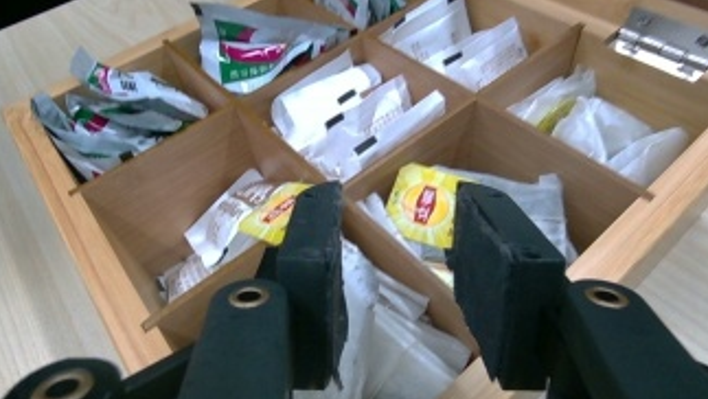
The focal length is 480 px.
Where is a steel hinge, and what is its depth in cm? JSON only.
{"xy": [671, 44], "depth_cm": 19.6}
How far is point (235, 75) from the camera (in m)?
0.234
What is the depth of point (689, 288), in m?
0.205
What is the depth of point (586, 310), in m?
0.065
